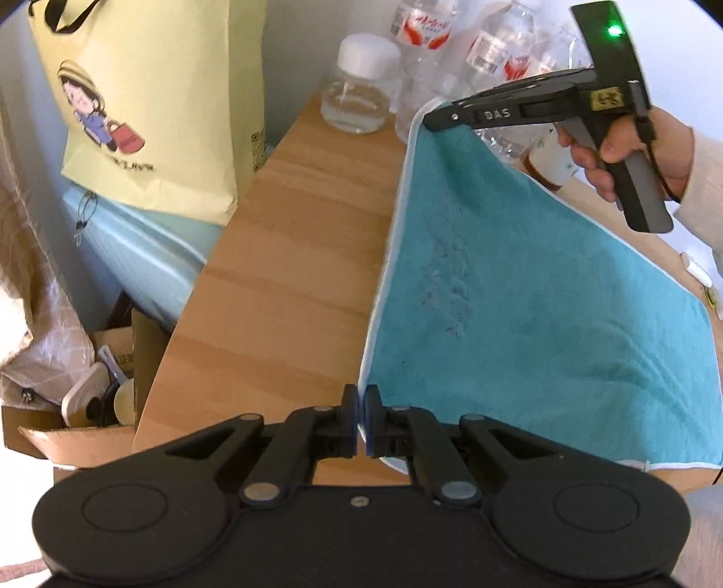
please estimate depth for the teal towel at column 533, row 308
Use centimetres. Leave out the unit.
28.8

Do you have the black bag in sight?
No.

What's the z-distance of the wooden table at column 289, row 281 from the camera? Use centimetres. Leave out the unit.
25.5

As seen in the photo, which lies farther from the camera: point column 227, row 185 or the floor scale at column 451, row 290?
No floor scale in view.

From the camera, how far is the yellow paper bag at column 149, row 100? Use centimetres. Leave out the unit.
21.3

